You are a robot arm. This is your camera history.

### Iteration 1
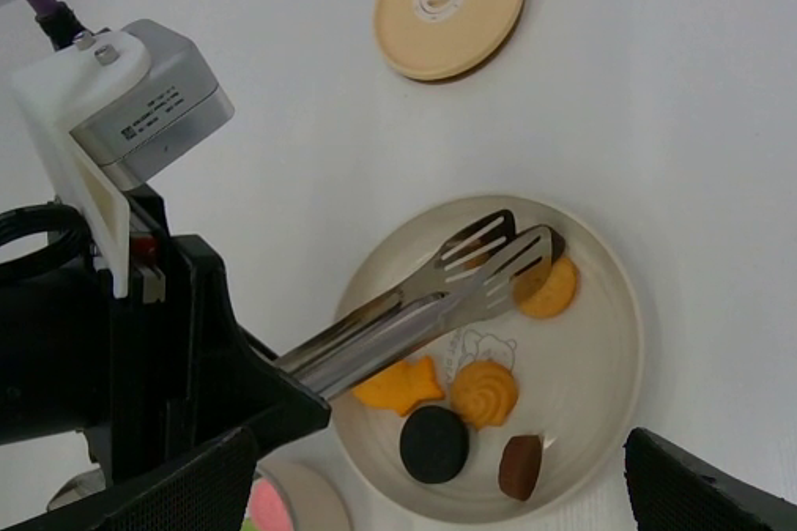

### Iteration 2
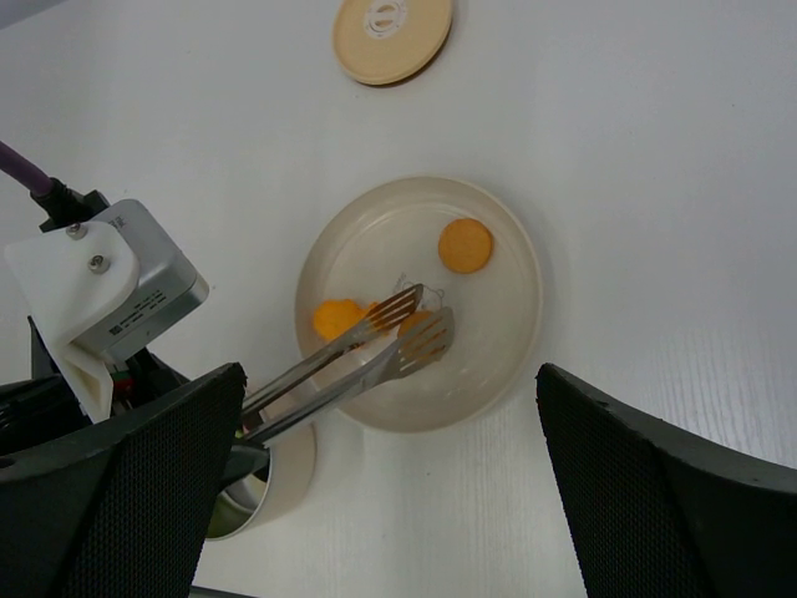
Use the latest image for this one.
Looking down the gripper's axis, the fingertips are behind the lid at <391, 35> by 38 cm.
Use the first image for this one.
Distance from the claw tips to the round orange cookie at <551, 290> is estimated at 23 cm.
